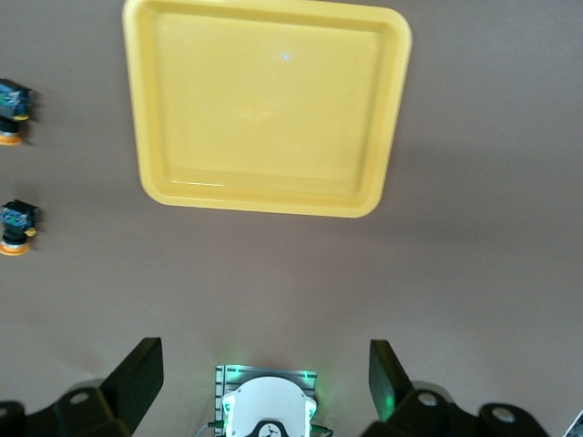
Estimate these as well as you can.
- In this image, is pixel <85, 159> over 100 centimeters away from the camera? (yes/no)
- no
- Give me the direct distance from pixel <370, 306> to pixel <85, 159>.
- approx. 50.6 centimeters
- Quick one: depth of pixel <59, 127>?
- approx. 48.1 centimeters
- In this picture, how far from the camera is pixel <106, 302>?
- approx. 60.9 centimeters
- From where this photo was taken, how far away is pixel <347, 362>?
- approx. 67.5 centimeters
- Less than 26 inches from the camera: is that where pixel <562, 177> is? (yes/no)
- yes
